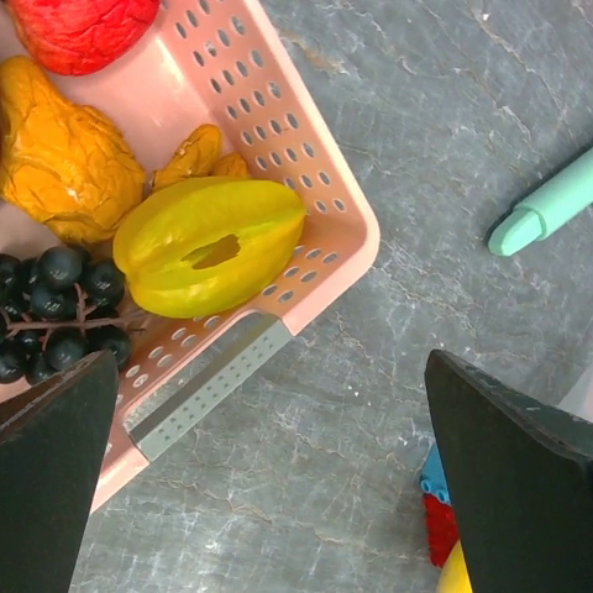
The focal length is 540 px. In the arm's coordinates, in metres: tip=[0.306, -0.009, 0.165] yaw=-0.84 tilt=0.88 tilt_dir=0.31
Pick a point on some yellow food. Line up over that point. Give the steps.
Yellow food: at (71, 178)
Where the gripper would land: (174, 320)
Gap right in the picture ≈ -0.038 m
Gap up in the picture ≈ 0.062 m
Picture right, in the arm's axes = (cos(yaw), sin(yaw)) = (cos(-0.84), sin(-0.84)) = (0.667, -0.745)
Picture up, in the arm's axes = (-sin(yaw), cos(yaw)) = (0.745, 0.667)
Move = gap right · picture right + gap up · picture up = -0.038 · (0.667, -0.745) + 0.062 · (0.745, 0.667) = (0.021, 0.070) m
Target = tip + move = (0.306, -0.009) + (0.021, 0.070) = (0.327, 0.061) m
Length of the move = √(0.021² + 0.070²) = 0.073 m
Already lined up (within 0.02 m)? 0.073 ≥ 0.02, so no
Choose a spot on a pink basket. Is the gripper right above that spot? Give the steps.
Pink basket: at (209, 71)
Where the gripper would land: (174, 320)
Gap right in the picture ≈ 0.028 m
Gap up in the picture ≈ 0.116 m
Picture right, in the arm's axes = (cos(yaw), sin(yaw)) = (cos(-0.84), sin(-0.84)) = (0.667, -0.745)
Picture up, in the arm's axes = (-sin(yaw), cos(yaw)) = (0.745, 0.667)
Move = gap right · picture right + gap up · picture up = 0.028 · (0.667, -0.745) + 0.116 · (0.745, 0.667) = (0.105, 0.057) m
Target = tip + move = (0.306, -0.009) + (0.105, 0.057) = (0.411, 0.048) m
Length of the move = √(0.105² + 0.057²) = 0.119 m
Lined up (within 0.02 m)? 0.119 ≥ 0.02, so no
